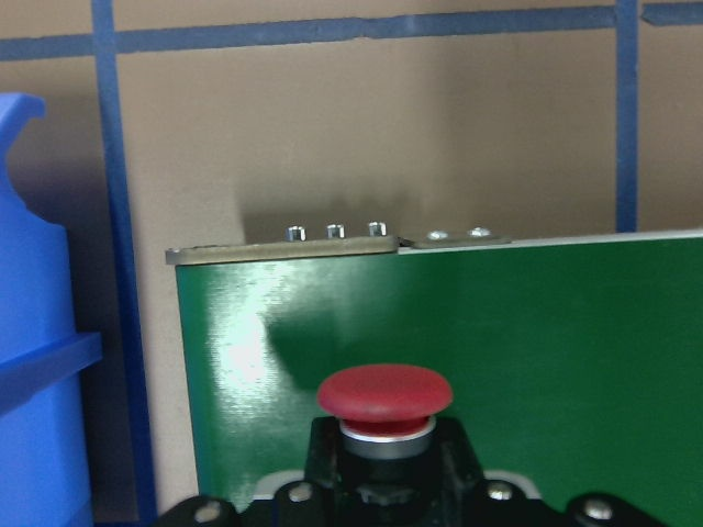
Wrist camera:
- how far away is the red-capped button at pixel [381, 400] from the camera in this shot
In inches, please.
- 5.3 inches
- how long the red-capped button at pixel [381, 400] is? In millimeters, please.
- 36 millimeters
